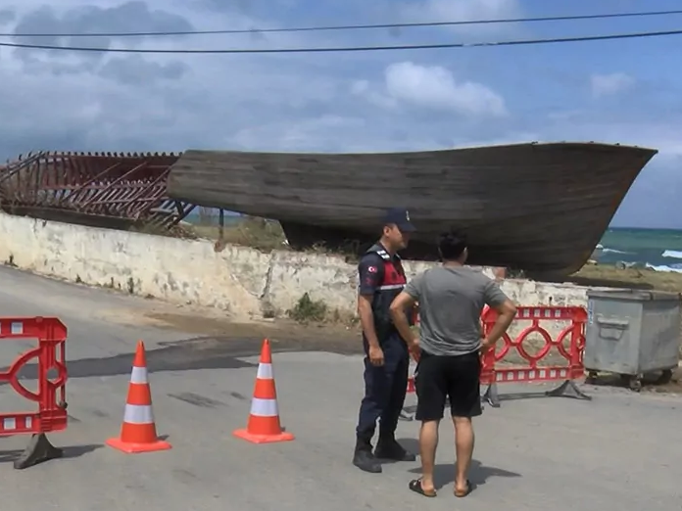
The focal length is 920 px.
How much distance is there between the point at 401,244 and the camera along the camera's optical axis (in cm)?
627

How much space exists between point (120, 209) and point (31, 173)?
4162 mm

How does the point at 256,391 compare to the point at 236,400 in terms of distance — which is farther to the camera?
the point at 236,400

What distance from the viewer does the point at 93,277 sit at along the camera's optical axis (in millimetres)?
20477

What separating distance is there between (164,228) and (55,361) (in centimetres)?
1633

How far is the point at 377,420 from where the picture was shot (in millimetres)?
6897

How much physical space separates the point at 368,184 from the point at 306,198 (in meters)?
1.65

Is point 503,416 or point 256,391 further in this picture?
point 503,416

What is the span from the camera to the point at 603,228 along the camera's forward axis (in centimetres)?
1762

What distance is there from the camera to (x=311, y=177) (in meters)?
18.3

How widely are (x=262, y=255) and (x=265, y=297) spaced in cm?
78

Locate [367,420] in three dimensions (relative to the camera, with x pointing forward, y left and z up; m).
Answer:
(6.36, -0.18, -1.13)

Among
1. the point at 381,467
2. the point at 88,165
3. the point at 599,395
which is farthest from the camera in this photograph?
the point at 88,165

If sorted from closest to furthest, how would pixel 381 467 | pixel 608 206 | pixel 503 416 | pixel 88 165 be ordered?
pixel 381 467
pixel 503 416
pixel 608 206
pixel 88 165

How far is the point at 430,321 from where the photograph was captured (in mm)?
5664

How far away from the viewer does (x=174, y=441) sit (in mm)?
6927

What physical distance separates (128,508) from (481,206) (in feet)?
40.0

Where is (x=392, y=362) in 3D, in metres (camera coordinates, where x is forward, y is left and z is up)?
(6.28, -0.34, -0.72)

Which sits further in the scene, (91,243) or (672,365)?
(91,243)

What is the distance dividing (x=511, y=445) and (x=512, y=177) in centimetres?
942

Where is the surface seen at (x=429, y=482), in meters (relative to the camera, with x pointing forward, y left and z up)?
(5.70, -0.54, -1.38)

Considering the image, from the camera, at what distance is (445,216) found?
17.0 m

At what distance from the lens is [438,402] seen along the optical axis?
5.70m
